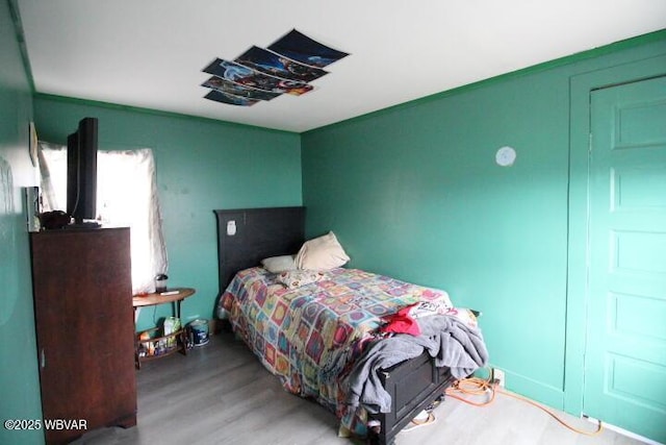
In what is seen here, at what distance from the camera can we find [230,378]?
2600 mm

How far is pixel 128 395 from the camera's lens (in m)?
2.02

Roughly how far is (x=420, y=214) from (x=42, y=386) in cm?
287

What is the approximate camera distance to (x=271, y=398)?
7.64 feet

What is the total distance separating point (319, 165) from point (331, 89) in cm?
148

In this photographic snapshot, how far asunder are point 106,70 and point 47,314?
1608 mm

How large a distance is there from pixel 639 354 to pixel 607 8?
76.2 inches

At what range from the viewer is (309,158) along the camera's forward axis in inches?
163

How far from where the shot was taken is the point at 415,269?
9.70 ft

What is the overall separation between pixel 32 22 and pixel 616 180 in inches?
132

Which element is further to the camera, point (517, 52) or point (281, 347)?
point (281, 347)

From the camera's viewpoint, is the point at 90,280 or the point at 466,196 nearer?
the point at 90,280

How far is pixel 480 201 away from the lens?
2.51 metres

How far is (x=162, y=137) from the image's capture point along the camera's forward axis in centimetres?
312

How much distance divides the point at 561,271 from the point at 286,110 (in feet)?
8.94

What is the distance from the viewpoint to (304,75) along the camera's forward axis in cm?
229

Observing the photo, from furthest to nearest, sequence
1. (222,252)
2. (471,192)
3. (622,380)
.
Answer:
1. (222,252)
2. (471,192)
3. (622,380)

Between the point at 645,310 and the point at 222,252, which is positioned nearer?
the point at 645,310

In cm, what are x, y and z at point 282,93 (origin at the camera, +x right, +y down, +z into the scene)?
(-43, -110, 266)

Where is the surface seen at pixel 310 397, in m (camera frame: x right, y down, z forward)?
(-0.17, 1.30, 2.32)

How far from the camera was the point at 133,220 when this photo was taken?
2922mm

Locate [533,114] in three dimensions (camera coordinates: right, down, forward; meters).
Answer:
(1.43, -0.77, 2.22)

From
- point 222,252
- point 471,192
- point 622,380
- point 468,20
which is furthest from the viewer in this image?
point 222,252
